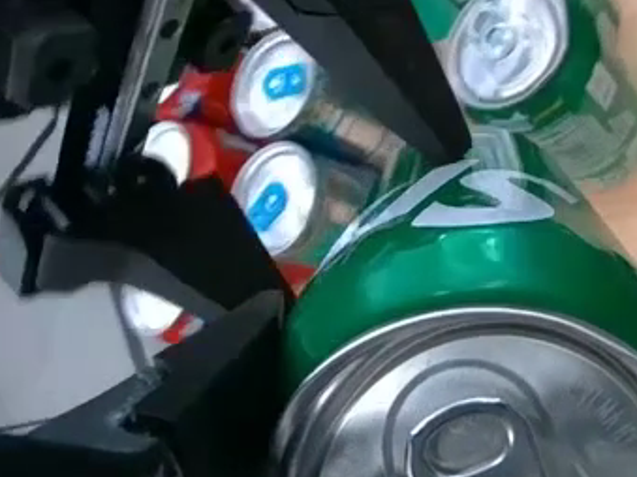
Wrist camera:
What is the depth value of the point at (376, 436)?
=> Around 7.6 centimetres.
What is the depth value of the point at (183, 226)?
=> Around 19.2 centimetres.
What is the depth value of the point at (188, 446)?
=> Around 6.9 centimetres.
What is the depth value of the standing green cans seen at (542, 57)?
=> Around 21.2 centimetres.
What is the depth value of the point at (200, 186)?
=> Around 20.8 centimetres.
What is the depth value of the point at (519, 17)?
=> Around 22.2 centimetres.
